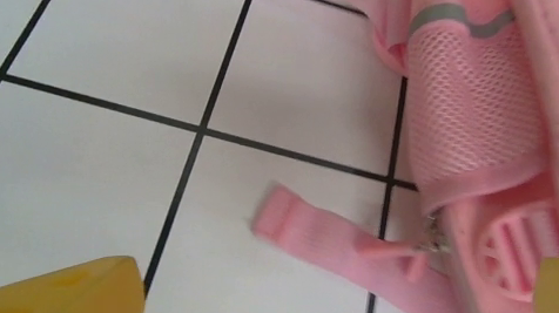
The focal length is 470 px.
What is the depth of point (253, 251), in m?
0.213
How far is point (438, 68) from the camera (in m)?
0.203
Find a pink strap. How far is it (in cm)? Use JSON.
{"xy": [305, 231], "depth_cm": 22.2}
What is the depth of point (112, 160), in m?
0.217
